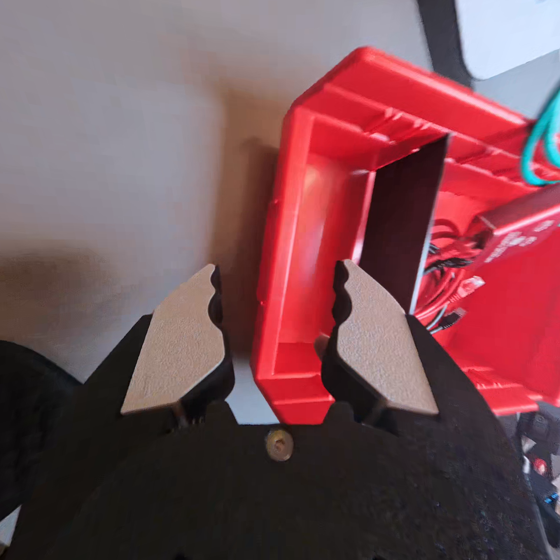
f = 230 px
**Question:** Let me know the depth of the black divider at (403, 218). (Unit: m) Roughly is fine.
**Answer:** 0.19 m

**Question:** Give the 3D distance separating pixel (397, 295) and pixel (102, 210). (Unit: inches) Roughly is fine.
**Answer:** 9 in

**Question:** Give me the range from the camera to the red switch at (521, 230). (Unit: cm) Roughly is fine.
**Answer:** 18 cm

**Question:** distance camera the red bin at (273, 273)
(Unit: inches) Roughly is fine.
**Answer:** 7 in

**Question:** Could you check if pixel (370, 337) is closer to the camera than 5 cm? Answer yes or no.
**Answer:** No

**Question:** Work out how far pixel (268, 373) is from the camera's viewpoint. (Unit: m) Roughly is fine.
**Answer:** 0.19 m

